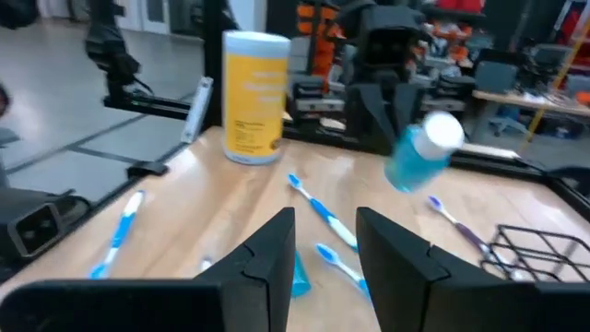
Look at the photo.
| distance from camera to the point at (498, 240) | 42.1 cm |
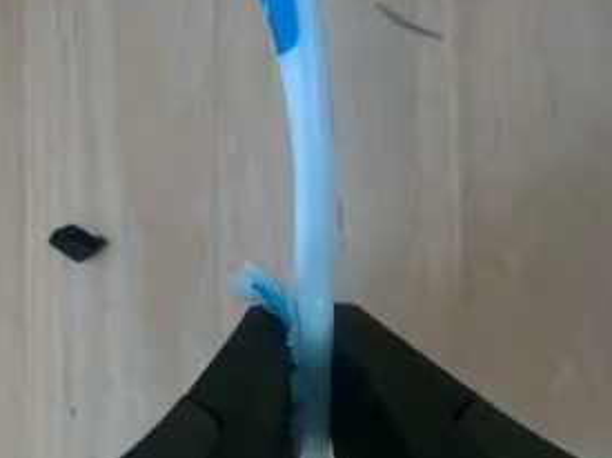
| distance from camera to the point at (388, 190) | 13.3 cm |
